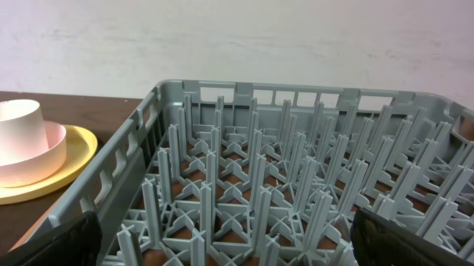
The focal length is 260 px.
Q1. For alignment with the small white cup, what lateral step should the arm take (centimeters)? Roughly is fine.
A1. 27 left

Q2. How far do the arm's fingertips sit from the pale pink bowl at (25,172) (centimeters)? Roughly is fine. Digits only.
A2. 34

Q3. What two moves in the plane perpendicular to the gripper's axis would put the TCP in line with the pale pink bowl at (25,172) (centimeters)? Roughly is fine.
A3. 25 left, then 10 down

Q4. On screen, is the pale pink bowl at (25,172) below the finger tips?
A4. no

